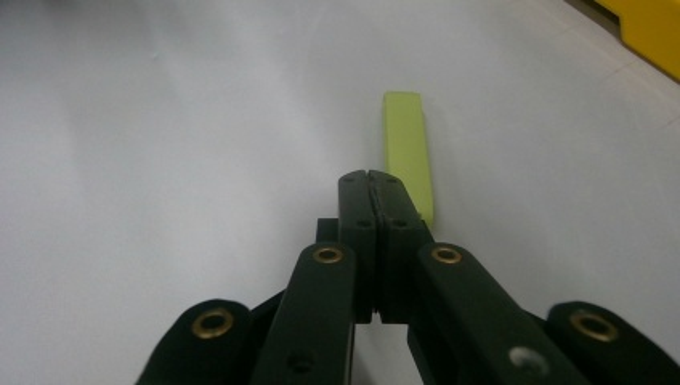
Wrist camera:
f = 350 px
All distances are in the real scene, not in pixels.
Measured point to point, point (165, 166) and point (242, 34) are 73 millimetres apart.
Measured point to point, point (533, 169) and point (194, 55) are 143 millimetres apart.
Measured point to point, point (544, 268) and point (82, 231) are 145 millimetres apart.
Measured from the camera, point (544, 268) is 109 millimetres away.
